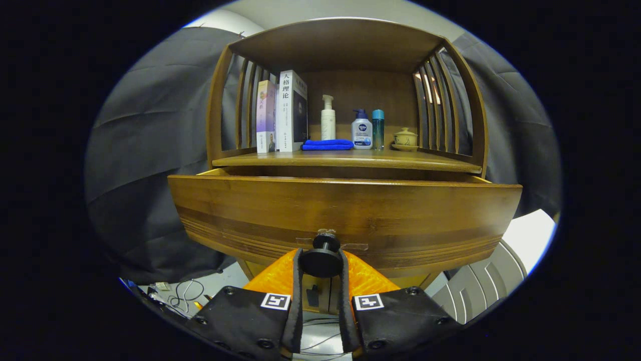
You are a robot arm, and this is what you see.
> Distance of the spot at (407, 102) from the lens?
It's 461 millimeters away.
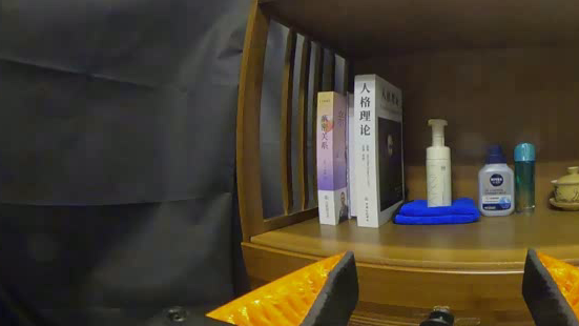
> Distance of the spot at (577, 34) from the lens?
It's 403 millimeters away.
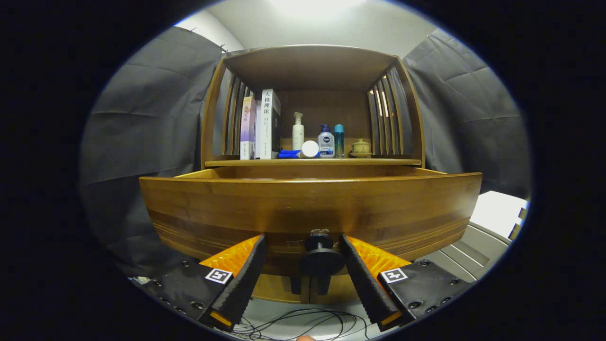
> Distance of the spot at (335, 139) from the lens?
It's 550 millimeters away.
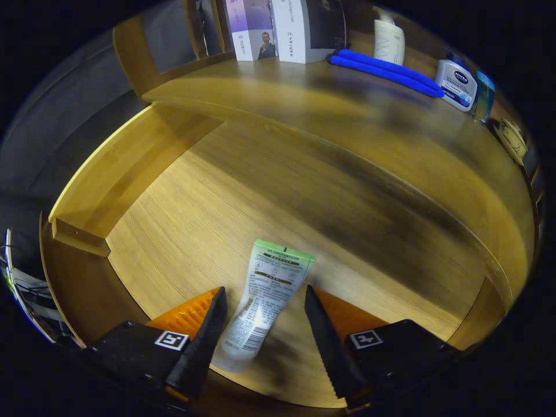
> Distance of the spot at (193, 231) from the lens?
It's 183 millimeters away.
